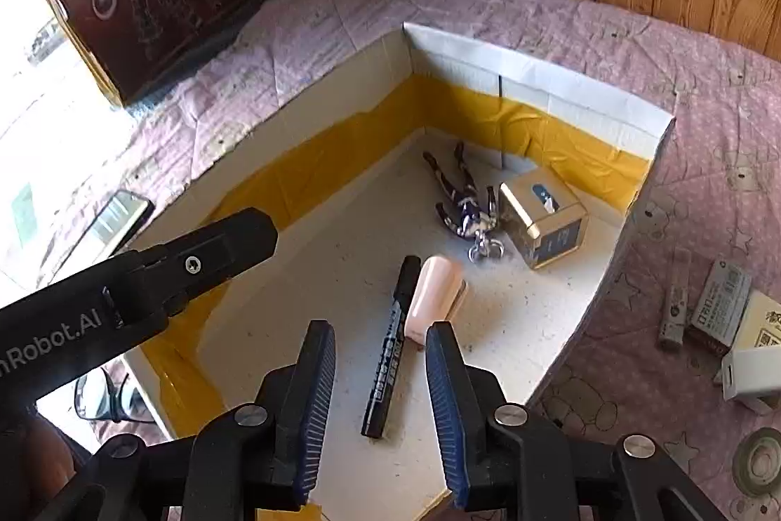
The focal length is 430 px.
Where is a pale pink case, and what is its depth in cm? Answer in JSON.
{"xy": [435, 298], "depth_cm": 26.8}
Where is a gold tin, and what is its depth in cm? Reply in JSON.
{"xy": [543, 216], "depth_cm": 27.5}
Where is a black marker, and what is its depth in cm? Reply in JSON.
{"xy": [389, 353], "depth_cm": 27.6}
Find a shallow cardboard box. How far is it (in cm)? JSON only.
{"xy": [526, 75], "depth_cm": 27.4}
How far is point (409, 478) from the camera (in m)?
0.234
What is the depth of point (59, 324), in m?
0.064
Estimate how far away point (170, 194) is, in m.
0.453
